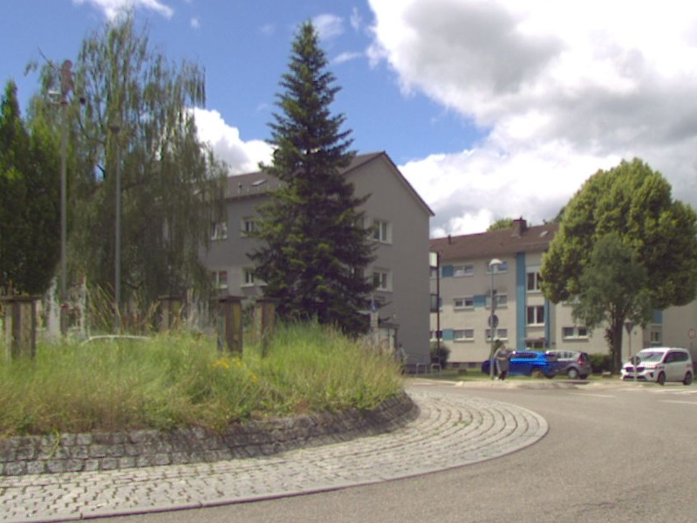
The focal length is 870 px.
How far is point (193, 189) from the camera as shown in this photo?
132 feet

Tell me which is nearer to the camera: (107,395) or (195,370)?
(107,395)

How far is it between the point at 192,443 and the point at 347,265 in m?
30.8

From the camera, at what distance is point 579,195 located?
59.8 metres

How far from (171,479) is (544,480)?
3.95 metres

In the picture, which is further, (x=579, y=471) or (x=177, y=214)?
(x=177, y=214)

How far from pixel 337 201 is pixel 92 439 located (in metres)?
32.7

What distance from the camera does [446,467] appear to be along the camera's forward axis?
1002 cm

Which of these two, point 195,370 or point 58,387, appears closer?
point 58,387

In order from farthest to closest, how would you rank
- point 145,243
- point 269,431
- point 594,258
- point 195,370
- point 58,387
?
point 594,258, point 145,243, point 195,370, point 269,431, point 58,387

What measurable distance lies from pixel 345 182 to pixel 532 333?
25706mm

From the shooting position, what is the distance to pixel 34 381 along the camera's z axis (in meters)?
9.86

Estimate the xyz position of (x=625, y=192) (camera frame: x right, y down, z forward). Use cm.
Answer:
(1778, -423, 5648)

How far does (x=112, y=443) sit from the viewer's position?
934 cm

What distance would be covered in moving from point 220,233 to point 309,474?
105 feet

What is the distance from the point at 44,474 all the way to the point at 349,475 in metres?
3.16

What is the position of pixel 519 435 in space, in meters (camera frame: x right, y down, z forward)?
(2.51, 2.48, 12.65)

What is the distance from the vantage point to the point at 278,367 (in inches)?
513

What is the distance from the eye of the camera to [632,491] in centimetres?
851

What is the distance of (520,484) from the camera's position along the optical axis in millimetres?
8925

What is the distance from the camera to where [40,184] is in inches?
1145

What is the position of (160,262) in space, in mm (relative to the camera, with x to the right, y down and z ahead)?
(-8573, 74, 39805)

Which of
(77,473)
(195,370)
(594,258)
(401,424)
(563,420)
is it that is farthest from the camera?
(594,258)
